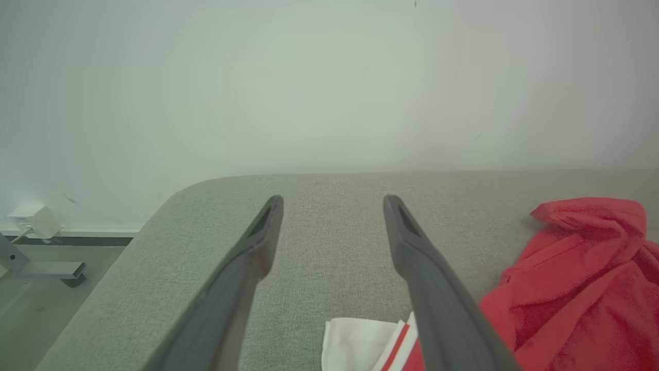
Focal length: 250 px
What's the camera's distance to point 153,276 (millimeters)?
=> Its depth is about 276 millimeters.
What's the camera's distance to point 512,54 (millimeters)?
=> Its depth is about 461 millimeters.
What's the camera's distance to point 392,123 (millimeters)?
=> Its depth is about 540 millimeters.
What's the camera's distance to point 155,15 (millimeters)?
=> Its depth is about 427 millimeters.
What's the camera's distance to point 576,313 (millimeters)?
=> Its depth is about 189 millimeters.
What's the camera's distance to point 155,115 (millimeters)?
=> Its depth is about 530 millimeters.
